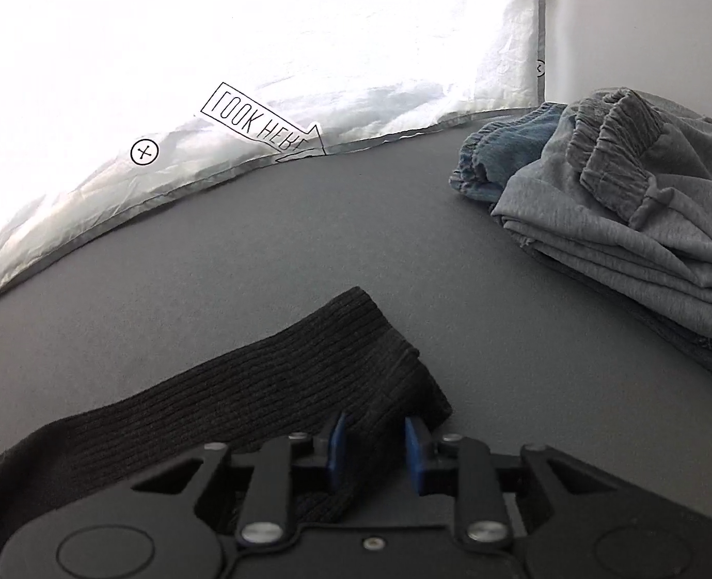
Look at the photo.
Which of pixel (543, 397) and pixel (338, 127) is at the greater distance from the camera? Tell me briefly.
Pixel (338, 127) is the more distant one.

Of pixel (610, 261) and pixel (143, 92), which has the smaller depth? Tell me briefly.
Closer: pixel (610, 261)

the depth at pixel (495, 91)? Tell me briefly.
About 45 centimetres from the camera.

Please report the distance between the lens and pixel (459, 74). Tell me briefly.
Maybe 40 centimetres.

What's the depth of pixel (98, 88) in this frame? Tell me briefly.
I'd say 25 centimetres.

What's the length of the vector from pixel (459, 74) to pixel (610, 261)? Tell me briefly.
~32 centimetres

